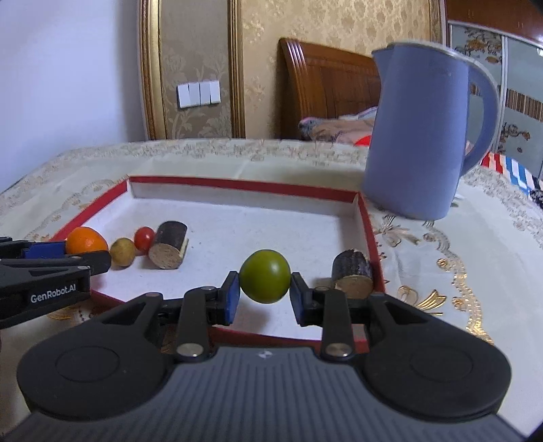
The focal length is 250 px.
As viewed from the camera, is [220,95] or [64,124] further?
[220,95]

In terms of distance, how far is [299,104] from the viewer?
1077 millimetres

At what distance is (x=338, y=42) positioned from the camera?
1195 millimetres

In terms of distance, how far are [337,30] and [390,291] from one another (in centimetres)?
153.7

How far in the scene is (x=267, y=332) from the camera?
17.1 cm

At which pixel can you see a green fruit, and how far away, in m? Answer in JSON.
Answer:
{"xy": [265, 281], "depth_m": 0.131}

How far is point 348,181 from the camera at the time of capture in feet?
1.30

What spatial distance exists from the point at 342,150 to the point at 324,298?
491 millimetres

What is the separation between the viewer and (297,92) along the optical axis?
1061mm

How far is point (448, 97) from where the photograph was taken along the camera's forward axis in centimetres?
22.4

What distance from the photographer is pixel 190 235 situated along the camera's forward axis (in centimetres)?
27.0

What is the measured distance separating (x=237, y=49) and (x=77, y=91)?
66.2 centimetres

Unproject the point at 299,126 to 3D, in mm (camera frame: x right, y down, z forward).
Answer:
(161, -400, 1092)

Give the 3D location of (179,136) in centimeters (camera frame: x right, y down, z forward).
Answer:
(-33.7, -31.0, 93.3)

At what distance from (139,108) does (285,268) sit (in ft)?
3.29

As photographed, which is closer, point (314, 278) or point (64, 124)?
point (314, 278)

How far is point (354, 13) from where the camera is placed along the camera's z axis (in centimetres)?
115.5

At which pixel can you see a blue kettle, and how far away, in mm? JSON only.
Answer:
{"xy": [421, 136], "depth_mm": 261}

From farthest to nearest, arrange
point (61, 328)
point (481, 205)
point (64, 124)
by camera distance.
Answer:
point (64, 124) → point (481, 205) → point (61, 328)
